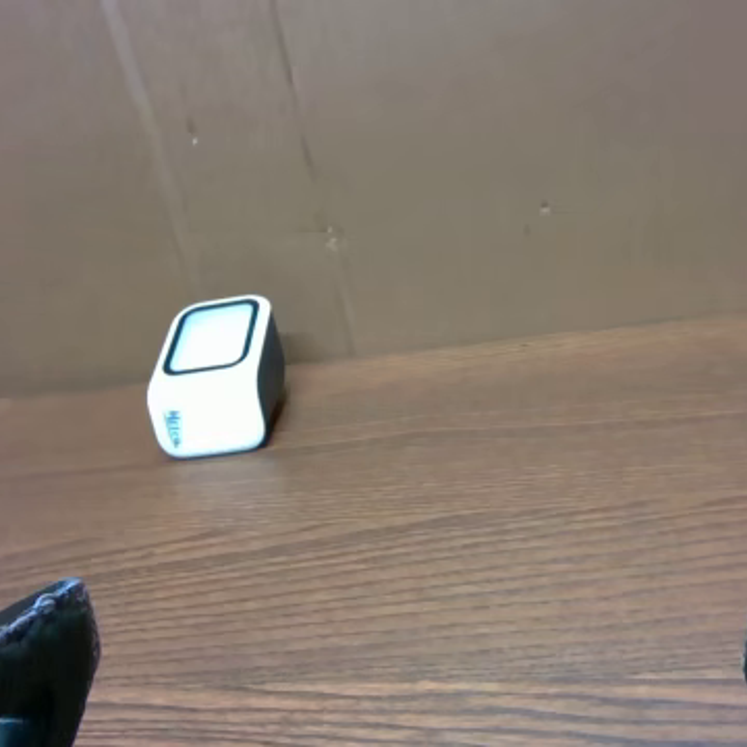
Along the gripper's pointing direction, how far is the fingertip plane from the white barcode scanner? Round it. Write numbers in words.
Thirty-nine centimetres
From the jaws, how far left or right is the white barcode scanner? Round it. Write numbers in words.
Left fifteen centimetres
